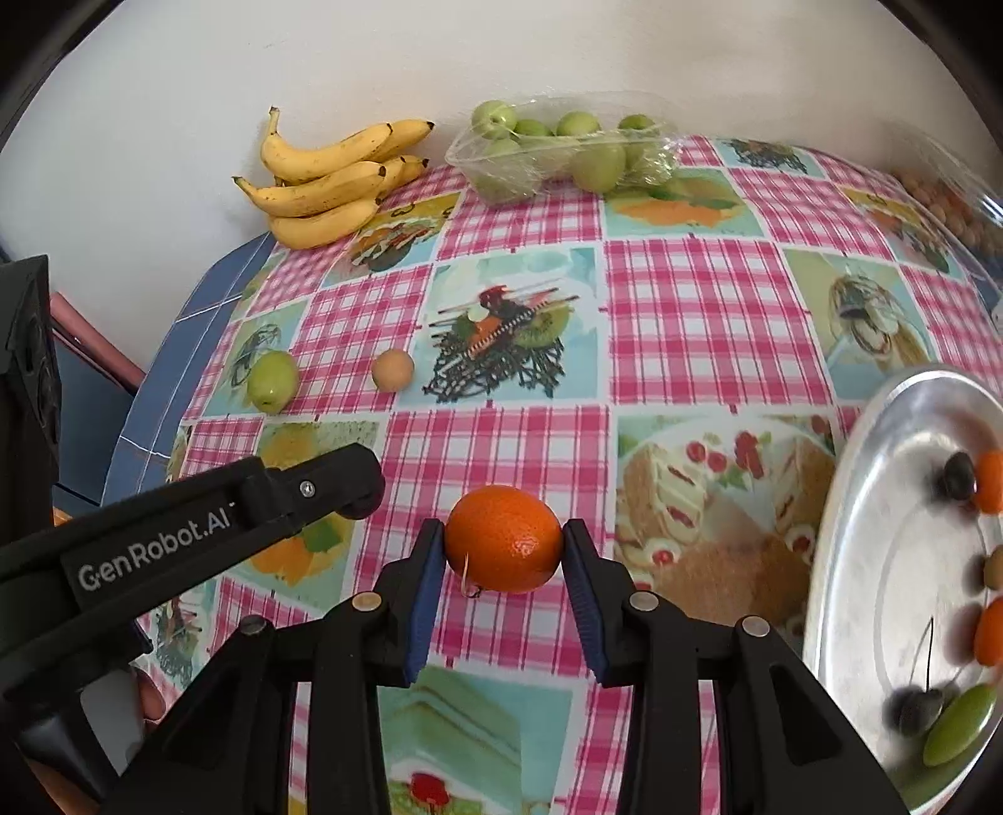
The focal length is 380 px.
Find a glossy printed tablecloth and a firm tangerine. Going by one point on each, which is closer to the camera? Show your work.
Glossy printed tablecloth: at (689, 301), depth ≈ 18.6 cm
Firm tangerine: at (504, 538), depth ≈ 10.3 cm
Depths: 10.3 < 18.6
Answer: firm tangerine
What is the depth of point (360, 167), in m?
0.281
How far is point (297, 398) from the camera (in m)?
0.249
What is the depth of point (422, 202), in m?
0.326
